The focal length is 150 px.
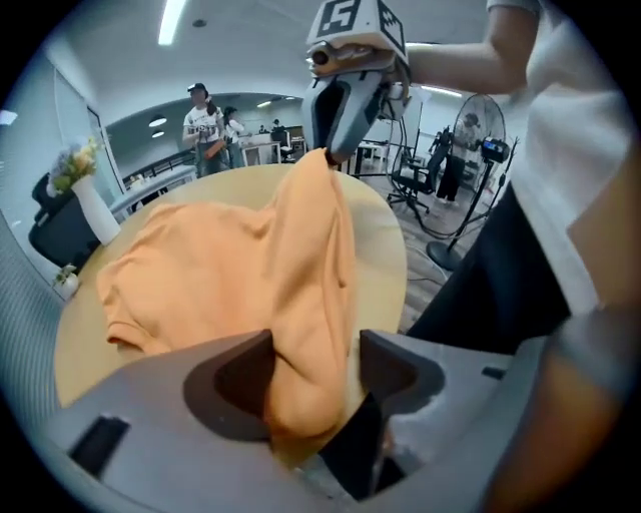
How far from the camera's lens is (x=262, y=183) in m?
0.41

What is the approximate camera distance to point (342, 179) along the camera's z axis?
1.346ft

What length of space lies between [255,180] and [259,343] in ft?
1.63

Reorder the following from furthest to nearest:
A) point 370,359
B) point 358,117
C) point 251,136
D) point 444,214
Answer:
1. point 251,136
2. point 444,214
3. point 358,117
4. point 370,359

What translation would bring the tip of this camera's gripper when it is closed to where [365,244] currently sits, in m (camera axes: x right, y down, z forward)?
(0.053, -0.068, 0.080)

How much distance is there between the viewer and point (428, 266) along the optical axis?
45.92 inches

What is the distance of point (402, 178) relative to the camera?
160.3 centimetres

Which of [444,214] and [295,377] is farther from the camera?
[444,214]

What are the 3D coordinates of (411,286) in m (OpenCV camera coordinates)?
(0.715, 0.229, 1.037)

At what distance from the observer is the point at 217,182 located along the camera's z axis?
48.4cm

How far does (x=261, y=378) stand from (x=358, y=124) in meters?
0.21

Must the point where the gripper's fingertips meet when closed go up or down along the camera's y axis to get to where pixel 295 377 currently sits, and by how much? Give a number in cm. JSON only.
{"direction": "down", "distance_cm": 2.2}

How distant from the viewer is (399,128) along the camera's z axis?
145.5 cm

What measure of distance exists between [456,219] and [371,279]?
2.72 m

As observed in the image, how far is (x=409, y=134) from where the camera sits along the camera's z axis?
1539 mm

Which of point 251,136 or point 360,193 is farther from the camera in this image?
point 251,136

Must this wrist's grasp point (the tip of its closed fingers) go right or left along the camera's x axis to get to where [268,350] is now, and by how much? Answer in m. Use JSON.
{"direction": "left", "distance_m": 0.038}

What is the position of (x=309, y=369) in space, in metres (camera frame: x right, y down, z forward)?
(-0.005, 0.068, 0.079)

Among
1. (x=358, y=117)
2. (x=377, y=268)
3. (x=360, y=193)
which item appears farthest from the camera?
(x=360, y=193)

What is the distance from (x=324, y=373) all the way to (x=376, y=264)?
4.91 inches

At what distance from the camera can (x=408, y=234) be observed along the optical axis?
1.47m

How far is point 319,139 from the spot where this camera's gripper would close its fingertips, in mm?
181

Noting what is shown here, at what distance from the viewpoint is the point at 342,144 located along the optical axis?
4.81 inches

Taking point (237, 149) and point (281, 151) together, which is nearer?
point (237, 149)

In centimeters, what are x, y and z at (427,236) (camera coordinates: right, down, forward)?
(121.7, -21.5, 145.8)

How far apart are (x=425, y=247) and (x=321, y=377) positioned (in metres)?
1.65

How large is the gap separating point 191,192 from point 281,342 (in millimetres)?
632
